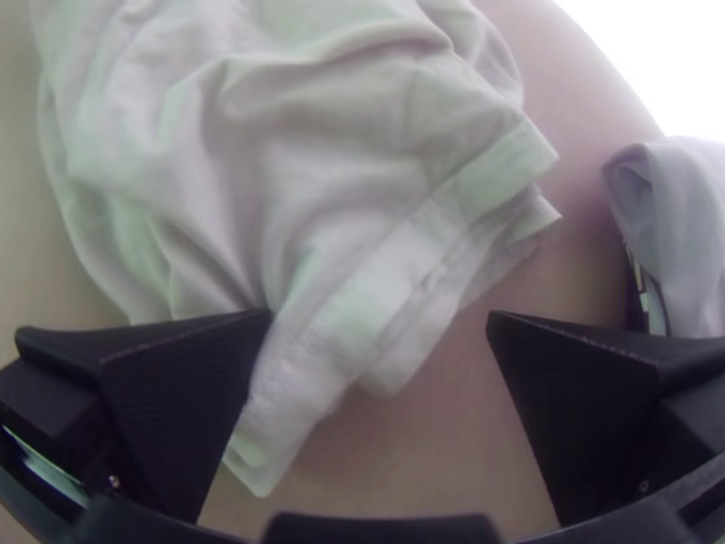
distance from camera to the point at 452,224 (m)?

It's 0.101 metres away.

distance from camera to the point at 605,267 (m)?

It's 0.184 metres away.

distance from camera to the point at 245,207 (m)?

It's 0.096 metres away.

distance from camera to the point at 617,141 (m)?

It's 0.207 metres away.

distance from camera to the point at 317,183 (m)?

It's 0.094 metres away.

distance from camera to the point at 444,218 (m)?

It's 0.101 metres away.

